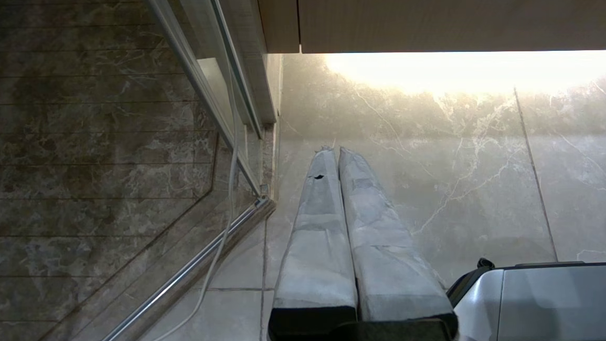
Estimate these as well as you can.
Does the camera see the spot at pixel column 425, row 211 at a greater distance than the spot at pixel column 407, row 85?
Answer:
No.
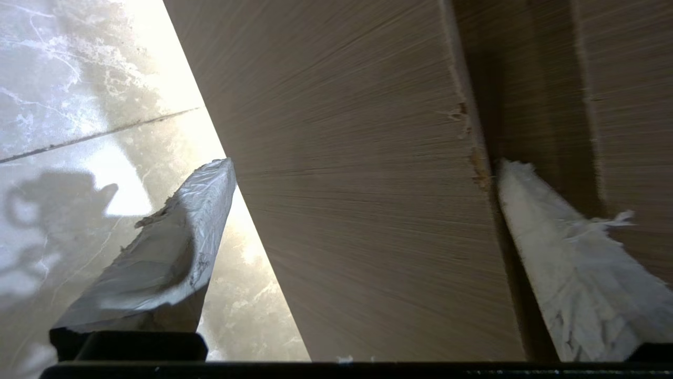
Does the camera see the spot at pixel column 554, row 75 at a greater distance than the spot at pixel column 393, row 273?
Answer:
No.
